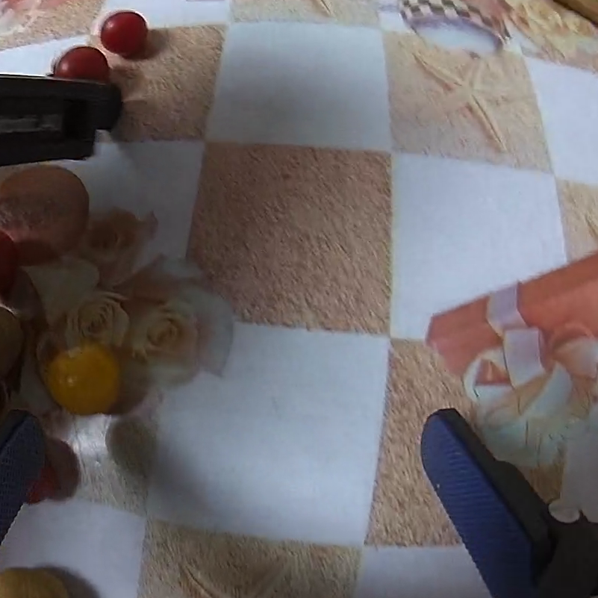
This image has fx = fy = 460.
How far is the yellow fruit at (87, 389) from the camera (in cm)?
13.3
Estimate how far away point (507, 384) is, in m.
0.122
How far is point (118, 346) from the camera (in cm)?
14.3
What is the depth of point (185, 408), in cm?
13.5
